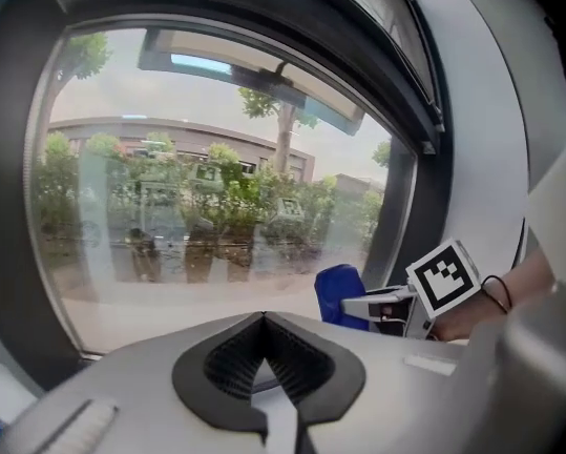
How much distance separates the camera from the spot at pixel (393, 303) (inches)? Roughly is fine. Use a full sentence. Looking through the camera, the spot at pixel (393, 303) is about 7 inches away.
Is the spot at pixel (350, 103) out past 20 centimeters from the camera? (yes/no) Yes
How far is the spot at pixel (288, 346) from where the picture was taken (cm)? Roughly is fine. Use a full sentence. Along the camera's viewing axis, the spot at pixel (288, 346) is 7 centimeters out.
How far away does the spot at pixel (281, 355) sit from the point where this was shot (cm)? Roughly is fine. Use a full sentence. From the lens, the spot at pixel (281, 355) is about 8 centimeters away.
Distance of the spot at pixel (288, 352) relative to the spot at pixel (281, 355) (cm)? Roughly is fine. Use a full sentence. The Euclidean distance from the spot at pixel (281, 355) to the spot at pixel (288, 352) measures 1 centimeter.
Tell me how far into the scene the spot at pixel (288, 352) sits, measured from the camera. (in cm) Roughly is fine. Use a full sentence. From where the picture was taken, the spot at pixel (288, 352) is about 7 centimeters away.
